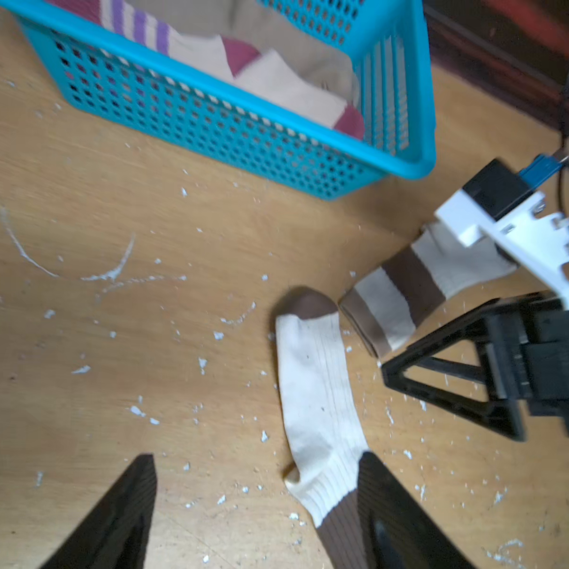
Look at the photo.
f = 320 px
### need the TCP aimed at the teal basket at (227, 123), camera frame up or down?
Up.

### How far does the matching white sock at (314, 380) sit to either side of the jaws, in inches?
Right: 2.5 in.

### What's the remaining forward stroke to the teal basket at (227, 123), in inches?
8.6 in.

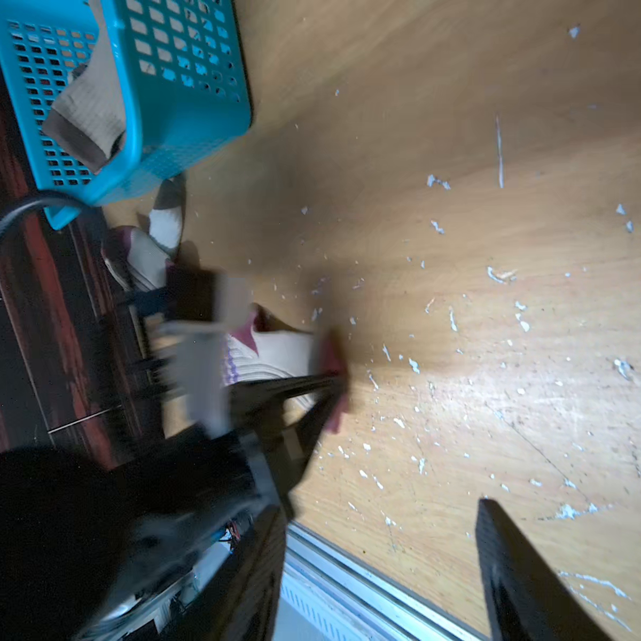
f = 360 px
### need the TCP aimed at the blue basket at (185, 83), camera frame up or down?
Up.

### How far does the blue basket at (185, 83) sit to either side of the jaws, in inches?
Left: 5.0 in.

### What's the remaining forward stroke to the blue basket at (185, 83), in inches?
8.6 in.

